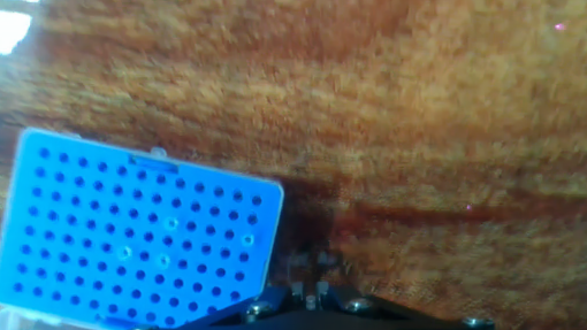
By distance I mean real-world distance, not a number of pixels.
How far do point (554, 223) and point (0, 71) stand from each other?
0.982ft

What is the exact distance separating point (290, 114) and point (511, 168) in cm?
12.0

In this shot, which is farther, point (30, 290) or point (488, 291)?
point (488, 291)

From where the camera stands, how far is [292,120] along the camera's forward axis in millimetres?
272

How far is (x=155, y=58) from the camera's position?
10.72 inches

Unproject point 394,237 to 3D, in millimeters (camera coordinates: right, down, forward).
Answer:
(54, 39, 275)

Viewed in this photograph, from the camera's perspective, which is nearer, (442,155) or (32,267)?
(32,267)

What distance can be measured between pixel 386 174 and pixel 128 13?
0.158 m

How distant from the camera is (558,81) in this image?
10.45 inches

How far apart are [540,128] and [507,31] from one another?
5.4 centimetres

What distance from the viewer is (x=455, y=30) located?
0.871 feet

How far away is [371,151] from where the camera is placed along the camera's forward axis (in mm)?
272

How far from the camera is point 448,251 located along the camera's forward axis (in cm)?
27.4

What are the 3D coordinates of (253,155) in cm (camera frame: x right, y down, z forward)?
(-2.1, -0.5, 27.5)

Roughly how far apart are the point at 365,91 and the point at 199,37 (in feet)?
0.297

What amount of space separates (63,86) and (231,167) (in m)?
0.096

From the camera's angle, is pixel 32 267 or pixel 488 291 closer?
pixel 32 267

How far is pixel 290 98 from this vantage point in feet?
0.891

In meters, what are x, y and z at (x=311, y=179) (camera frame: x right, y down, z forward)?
(0.009, 0.008, 0.274)

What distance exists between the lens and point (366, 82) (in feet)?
0.884

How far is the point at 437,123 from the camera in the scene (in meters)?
0.269
